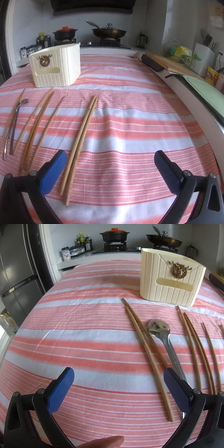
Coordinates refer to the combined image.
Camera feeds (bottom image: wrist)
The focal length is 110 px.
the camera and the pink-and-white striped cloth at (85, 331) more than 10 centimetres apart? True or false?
True.

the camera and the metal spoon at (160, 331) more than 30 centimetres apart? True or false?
False.

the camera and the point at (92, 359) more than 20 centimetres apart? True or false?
False.

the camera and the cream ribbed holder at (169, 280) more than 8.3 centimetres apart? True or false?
True.

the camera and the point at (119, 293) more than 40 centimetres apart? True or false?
False.

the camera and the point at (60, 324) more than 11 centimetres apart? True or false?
True.

